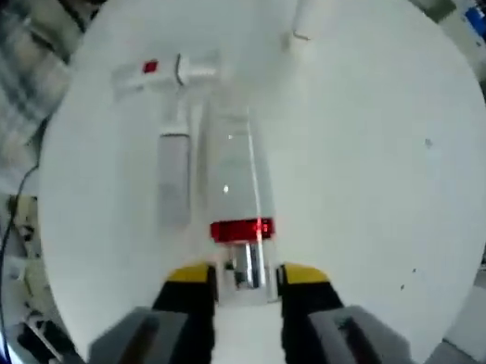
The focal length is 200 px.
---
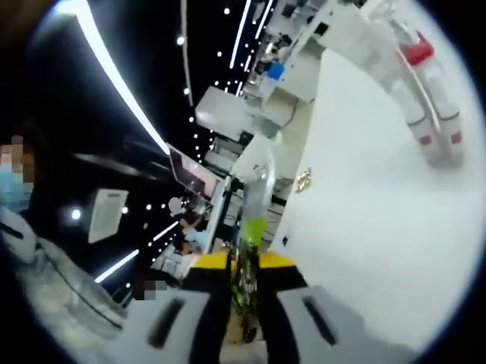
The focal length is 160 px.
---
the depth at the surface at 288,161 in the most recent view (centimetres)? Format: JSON {"estimate_cm": 201.8}
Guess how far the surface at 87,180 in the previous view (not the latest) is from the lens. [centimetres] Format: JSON {"estimate_cm": 17.7}
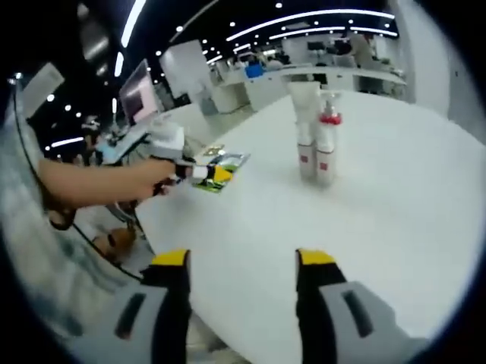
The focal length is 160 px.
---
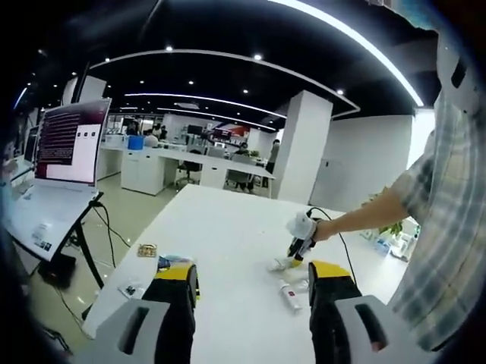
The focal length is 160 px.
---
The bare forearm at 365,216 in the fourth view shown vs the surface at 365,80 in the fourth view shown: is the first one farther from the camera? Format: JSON {"estimate": false}
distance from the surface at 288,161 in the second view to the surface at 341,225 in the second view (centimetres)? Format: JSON {"estimate_cm": 187.8}
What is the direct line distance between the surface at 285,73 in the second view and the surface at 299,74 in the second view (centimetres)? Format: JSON {"estimate_cm": 26.2}
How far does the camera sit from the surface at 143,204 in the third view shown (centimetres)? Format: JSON {"estimate_cm": 43.5}
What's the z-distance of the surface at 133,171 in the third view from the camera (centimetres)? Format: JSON {"estimate_cm": 22.1}
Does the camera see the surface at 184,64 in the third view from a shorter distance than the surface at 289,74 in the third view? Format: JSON {"estimate": false}
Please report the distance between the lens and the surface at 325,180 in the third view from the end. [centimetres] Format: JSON {"estimate_cm": 31.9}
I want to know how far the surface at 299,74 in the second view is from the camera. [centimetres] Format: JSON {"estimate_cm": 195.4}
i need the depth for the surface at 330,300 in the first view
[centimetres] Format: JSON {"estimate_cm": 6.3}
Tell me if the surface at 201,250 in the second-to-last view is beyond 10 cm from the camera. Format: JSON {"estimate": true}
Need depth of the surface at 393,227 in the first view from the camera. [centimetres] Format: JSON {"estimate_cm": 18.7}
